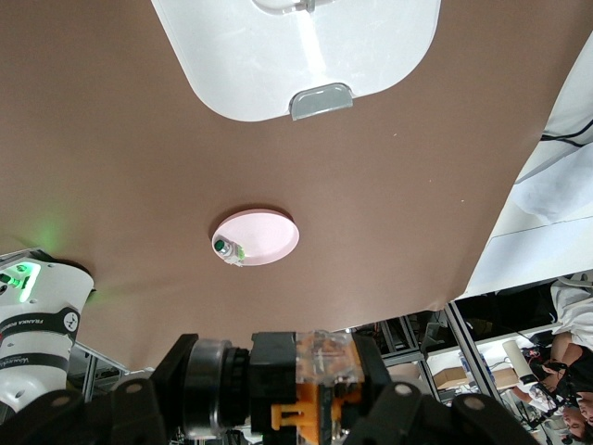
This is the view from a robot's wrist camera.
From where the picture was taken, point column 539, row 17 is about 502 millimetres away.
Comparing point column 558, row 158 and point column 213, row 331, the more distant object is point column 213, row 331.
The real-world distance between point column 225, row 86 and point column 213, row 331 is approximately 942 millimetres.
Measured from the camera, point column 196, row 111 sits behind point column 225, row 86 by 187 millimetres.
Point column 207, row 225 lies at roughly 727 millimetres from the camera.
In the real scene, point column 523, row 179 and point column 558, row 158 are separated by 74 millimetres, point to point.
